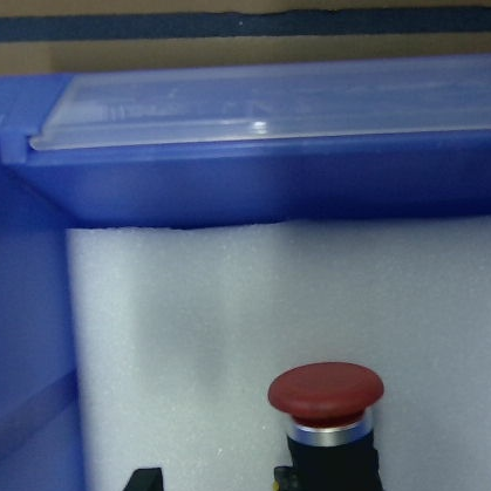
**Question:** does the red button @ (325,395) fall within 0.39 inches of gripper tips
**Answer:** No

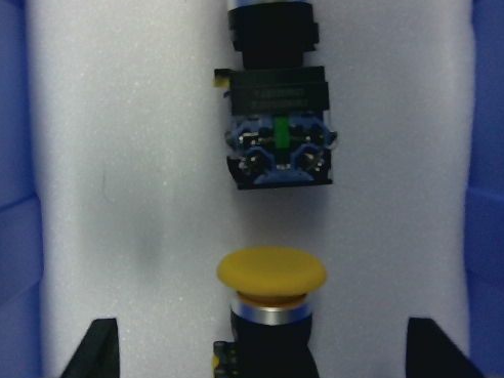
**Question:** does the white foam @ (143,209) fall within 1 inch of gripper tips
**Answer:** No

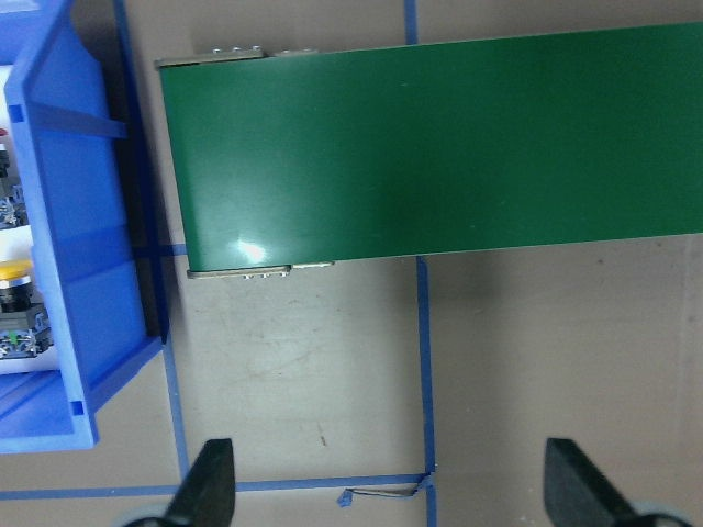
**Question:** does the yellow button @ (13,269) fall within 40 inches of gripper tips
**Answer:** Yes

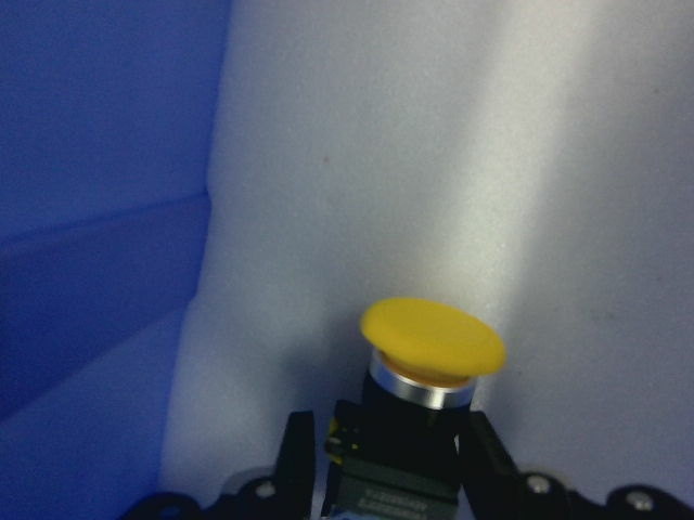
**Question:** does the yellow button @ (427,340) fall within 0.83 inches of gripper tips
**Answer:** No

